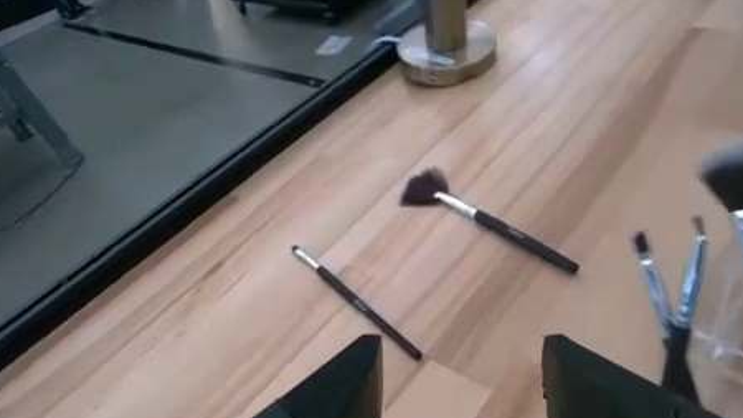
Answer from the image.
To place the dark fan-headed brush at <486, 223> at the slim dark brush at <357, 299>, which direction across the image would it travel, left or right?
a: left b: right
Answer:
a
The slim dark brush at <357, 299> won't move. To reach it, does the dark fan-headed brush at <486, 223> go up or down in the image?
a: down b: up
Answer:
a
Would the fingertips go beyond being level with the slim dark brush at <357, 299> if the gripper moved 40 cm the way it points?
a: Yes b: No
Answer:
a
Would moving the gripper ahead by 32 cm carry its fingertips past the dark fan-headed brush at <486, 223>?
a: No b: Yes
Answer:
b
